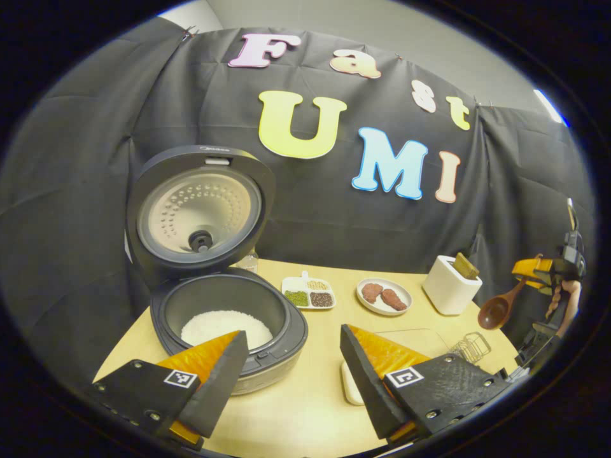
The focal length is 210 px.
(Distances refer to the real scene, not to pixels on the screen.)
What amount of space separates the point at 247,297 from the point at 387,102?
41.83 inches

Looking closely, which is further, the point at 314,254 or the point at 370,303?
the point at 314,254

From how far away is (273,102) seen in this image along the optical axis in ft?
2.19

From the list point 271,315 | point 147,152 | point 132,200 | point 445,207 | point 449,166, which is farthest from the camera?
point 445,207

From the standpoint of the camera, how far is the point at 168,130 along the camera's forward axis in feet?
1.99

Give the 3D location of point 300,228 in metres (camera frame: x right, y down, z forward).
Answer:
(-0.023, -0.002, 0.853)

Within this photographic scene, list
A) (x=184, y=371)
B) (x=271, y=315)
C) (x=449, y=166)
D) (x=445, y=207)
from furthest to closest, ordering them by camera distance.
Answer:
(x=445, y=207) > (x=449, y=166) > (x=271, y=315) > (x=184, y=371)

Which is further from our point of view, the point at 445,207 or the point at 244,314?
the point at 445,207

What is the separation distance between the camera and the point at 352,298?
0.68 meters

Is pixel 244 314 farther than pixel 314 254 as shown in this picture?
No

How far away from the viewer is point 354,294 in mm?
699

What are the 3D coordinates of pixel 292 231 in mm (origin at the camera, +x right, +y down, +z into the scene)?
(-54, 10, 850)

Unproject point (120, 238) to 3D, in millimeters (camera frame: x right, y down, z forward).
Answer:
(-773, 36, 589)

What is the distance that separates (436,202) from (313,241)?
28.68 inches

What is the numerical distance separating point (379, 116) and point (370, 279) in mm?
823

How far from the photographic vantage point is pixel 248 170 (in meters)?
0.27

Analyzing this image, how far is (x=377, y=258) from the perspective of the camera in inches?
38.54

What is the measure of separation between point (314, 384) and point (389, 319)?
1.221 ft

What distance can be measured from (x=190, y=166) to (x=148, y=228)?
13.3 centimetres

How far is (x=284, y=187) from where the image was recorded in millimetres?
787

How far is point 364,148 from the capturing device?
795 mm

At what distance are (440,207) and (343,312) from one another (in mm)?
854

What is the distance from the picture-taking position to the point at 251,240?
1.272 ft
